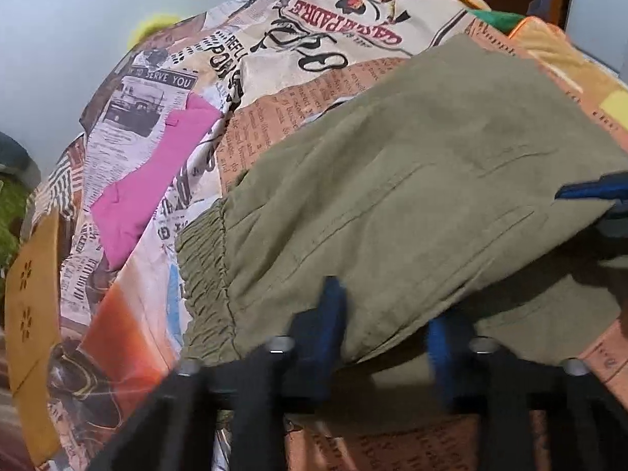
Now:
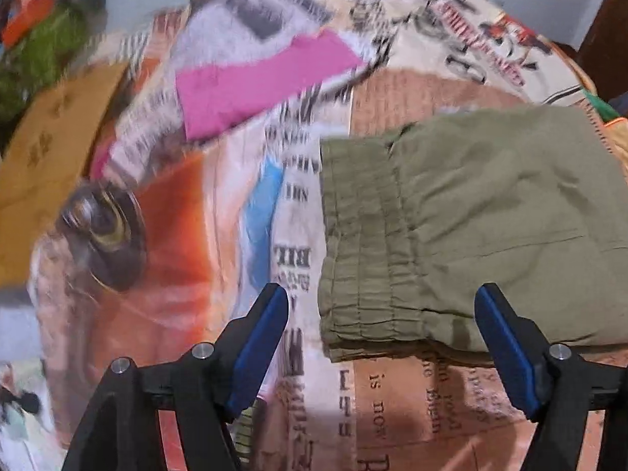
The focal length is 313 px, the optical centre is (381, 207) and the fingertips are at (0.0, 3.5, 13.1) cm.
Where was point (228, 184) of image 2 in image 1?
[151, 298]
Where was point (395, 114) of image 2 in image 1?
[259, 155]
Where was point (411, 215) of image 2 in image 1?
[227, 273]
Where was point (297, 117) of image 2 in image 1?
[180, 204]
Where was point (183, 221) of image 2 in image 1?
[131, 349]
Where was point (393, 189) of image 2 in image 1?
[220, 249]
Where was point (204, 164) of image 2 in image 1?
[123, 290]
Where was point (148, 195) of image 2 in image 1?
[89, 342]
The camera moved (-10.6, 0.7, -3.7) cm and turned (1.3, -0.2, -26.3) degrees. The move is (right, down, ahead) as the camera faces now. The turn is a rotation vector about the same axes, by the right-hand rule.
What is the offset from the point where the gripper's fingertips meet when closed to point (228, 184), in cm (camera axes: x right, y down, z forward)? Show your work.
Same point in image 1: (151, 298)
Lens distortion: too large to triangulate
Depth by eye ≈ 28.7 cm
Right of the camera ≈ -15.4 cm
Down from the camera ≈ -2.3 cm
Offset = (right, down, depth) - fingertips = (-15.4, -2.3, 28.7) - (0.0, 3.5, 13.1) = (-15.4, -5.8, 15.6) cm
Between the fingers? no
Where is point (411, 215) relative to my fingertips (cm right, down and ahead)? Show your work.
Same point in image 1: (227, 273)
Lens distortion: large, but it mostly cancels out here
Corrected for the turn = (227, 273) rotated by (-1.3, 0.2, 26.3) degrees = (213, 205)
Shift in x = 213 - 411 = -198 px
Pixels from centre = 213 - 381 = -168 px
Depth = (focal length * move right - pixels from centre * move ahead) / shift = (313 * (-10.6) - (-168) * (-3.7)) / (-198) = (-3317.8 - 621.6) / (-198) = -3939.4 / (-198) = 19.9 cm
Right of the camera = (x - centre x) * depth / focal length = (411 - 381) * 19.9 / 313 = 1.9 cm
Down from the camera = (y - centre y) * depth / focal length = (215 - 207) * 19.9 / 313 = 0.5 cm
Offset = (right, down, depth) - fingertips = (1.9, 0.5, 19.9) - (0.0, 3.5, 13.1) = (1.9, -3.0, 6.8) cm
Between the fingers? no
